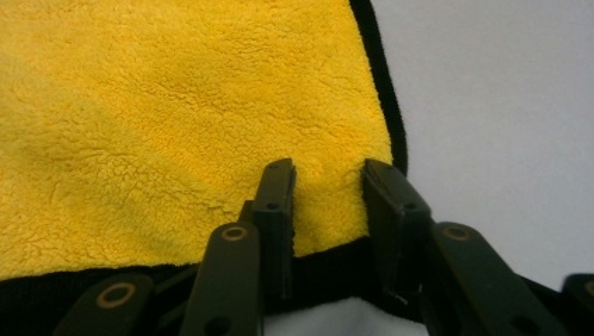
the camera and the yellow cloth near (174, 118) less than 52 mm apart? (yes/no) no
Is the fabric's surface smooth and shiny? No, it's fuzzy and matte.
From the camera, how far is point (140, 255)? 90 mm
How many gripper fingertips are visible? Two.
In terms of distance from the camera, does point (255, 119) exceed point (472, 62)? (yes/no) no
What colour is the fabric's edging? Black.
